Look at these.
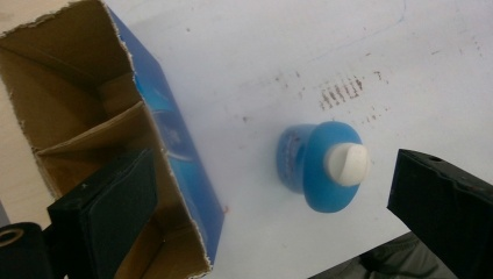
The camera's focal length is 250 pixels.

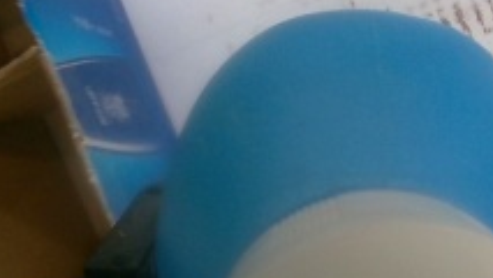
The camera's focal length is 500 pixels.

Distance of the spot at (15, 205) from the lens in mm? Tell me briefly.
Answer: Roughly 328 millimeters.
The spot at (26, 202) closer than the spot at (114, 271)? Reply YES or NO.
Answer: NO
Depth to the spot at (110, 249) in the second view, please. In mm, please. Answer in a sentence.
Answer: I'd say 94 millimeters.
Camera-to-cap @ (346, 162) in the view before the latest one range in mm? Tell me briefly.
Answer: Roughly 182 millimeters from the viewpoint.
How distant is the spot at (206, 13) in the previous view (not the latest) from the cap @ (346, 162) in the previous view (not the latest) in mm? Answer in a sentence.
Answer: I'd say 308 millimeters.
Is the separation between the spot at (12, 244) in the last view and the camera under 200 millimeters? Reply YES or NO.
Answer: NO
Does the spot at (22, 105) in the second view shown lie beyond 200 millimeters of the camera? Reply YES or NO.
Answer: YES
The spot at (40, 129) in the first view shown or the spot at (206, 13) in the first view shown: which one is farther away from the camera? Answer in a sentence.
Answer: I think the spot at (206, 13) in the first view shown.
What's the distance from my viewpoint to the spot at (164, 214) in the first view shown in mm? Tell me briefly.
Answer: 363 millimeters from the camera.
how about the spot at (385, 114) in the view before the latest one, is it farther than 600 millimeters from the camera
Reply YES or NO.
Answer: NO
